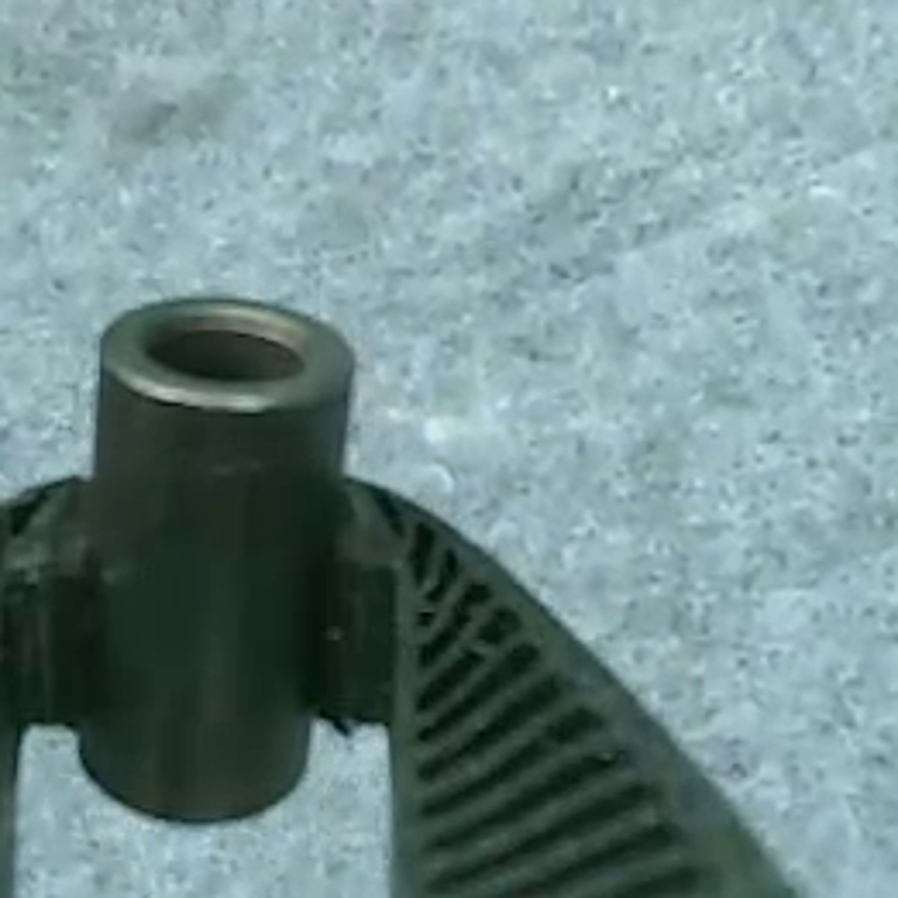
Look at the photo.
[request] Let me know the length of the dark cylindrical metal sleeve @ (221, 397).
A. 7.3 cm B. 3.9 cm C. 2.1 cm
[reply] B
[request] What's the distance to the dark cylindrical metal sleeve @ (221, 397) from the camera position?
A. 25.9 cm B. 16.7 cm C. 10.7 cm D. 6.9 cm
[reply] C
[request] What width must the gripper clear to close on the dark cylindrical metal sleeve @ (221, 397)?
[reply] 1.7 cm
